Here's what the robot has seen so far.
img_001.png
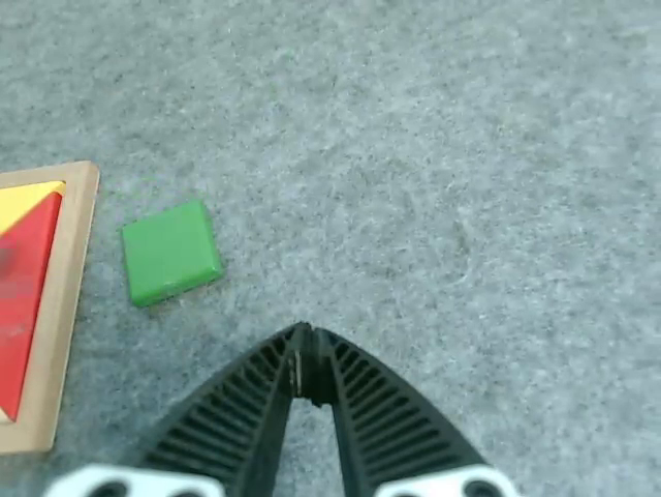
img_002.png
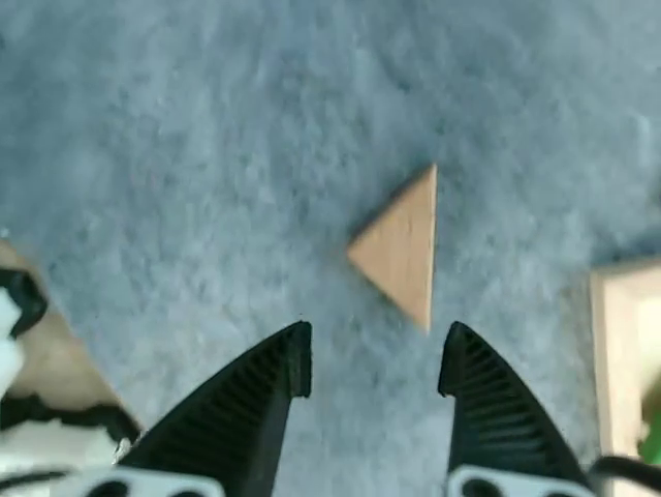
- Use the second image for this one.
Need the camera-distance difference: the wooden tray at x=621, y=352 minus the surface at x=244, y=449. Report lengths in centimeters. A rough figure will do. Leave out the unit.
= 5
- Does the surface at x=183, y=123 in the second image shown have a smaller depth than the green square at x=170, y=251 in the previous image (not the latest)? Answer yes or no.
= Yes.
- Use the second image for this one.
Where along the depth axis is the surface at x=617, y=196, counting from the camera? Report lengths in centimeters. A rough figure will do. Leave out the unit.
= 13
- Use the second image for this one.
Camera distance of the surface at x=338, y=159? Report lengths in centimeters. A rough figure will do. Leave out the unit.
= 13
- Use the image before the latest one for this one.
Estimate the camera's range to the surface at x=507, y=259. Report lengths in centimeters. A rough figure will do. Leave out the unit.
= 17
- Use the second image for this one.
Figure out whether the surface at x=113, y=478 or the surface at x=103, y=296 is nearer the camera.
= surface at x=113, y=478
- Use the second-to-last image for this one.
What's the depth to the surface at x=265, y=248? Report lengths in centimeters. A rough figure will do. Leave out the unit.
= 19
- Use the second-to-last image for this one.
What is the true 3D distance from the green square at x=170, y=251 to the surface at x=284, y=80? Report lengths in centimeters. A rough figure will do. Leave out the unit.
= 10
